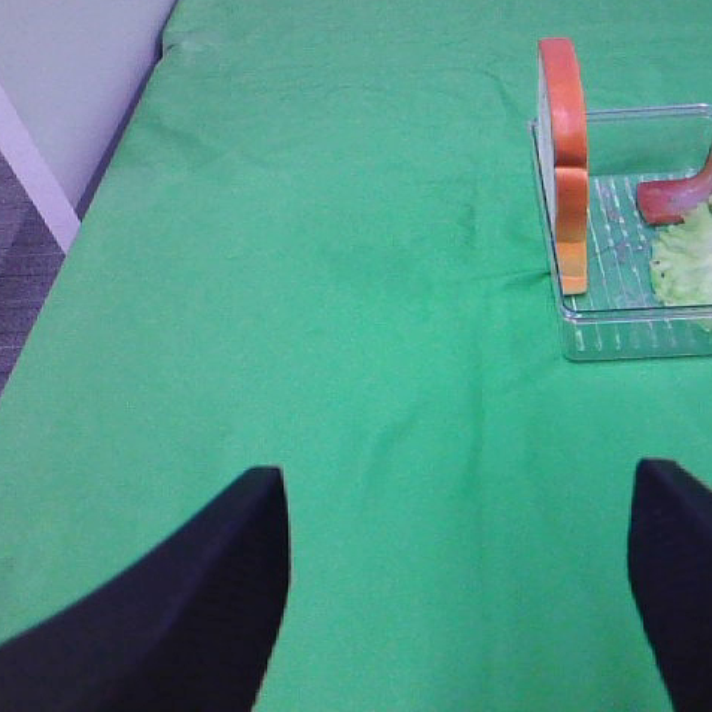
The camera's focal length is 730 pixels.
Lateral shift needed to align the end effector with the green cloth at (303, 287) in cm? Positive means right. -9.6
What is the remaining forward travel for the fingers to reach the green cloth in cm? 36.7
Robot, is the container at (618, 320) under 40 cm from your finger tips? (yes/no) yes
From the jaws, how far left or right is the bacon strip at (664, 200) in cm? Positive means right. 15.5
